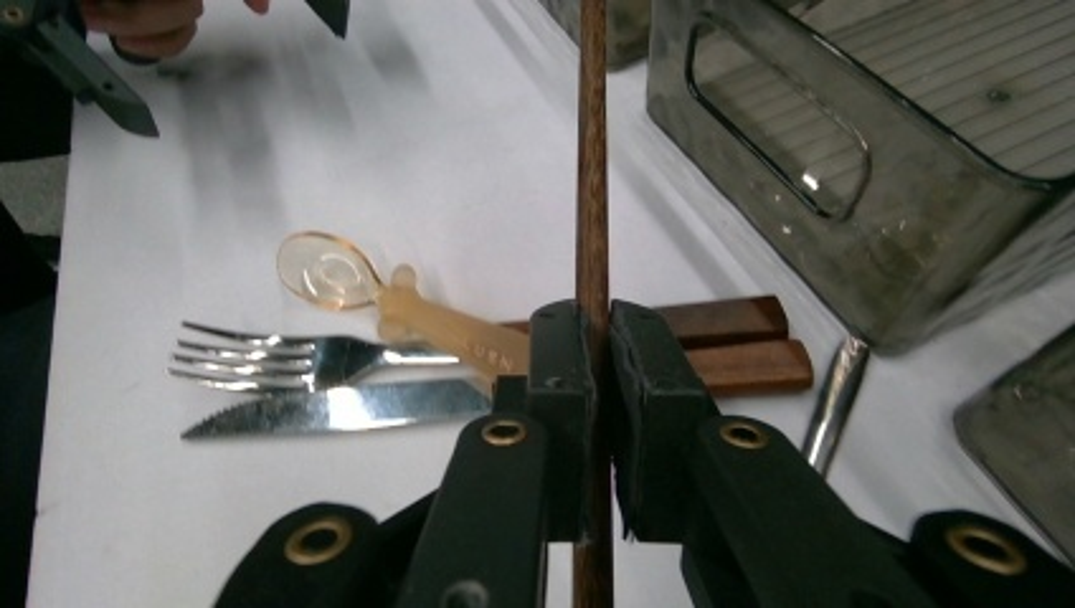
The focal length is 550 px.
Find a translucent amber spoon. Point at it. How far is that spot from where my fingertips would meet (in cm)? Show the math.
Where the fingertips would meet: at (580, 346), depth ≈ 11.2 cm
Translucent amber spoon: at (325, 272), depth ≈ 21.3 cm
Forward = object depth − fingertip depth = 21.3 − 11.2 = 10.1 cm
Right of the fingertips ≈ -9.0 cm
Down from the fingertips ≈ -2.1 cm
Straight-line distance = √(forward² + right² + down²) = √(10.1² + (-9.0)² + (-2.1)²) = 13.7 cm
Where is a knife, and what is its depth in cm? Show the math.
Location: (371, 406)
Edges: (334, 388), (338, 431)
Span in pixels = √((338 − 334)² + (431 − 388)²) = 43 px
Actual span ≈ 1.5 cm
Distance = focal length × actual span / span in pixels = 550 × 1.5 / 43 = 19.2 cm
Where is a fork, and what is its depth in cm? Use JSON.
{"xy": [267, 361], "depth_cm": 19.7}
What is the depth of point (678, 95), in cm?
21.6
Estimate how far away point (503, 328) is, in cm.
17.0
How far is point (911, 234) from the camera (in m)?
0.141
